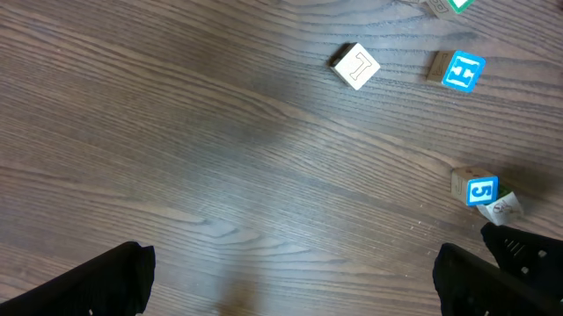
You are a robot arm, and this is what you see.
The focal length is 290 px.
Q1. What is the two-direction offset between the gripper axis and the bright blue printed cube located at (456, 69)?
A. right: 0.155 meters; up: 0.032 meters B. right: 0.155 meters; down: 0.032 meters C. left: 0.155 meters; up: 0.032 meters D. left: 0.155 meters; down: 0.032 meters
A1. A

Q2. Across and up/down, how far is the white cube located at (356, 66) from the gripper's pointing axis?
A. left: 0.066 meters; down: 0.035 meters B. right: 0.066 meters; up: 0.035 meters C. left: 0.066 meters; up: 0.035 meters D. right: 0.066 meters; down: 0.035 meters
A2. B

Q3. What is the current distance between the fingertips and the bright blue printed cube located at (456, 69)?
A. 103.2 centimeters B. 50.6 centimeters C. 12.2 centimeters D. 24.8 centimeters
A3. D

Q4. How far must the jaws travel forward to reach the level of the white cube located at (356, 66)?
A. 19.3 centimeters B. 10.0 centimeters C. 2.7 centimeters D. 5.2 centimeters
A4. A

